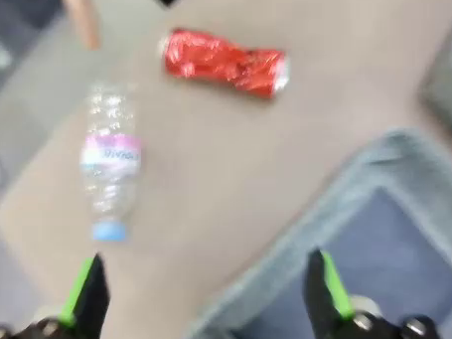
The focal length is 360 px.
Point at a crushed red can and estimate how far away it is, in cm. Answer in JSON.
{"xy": [195, 55], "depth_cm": 34.6}
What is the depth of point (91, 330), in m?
0.114
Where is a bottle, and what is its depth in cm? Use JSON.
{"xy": [111, 152], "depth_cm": 34.4}
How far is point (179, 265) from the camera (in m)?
0.354
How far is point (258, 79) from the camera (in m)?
0.323
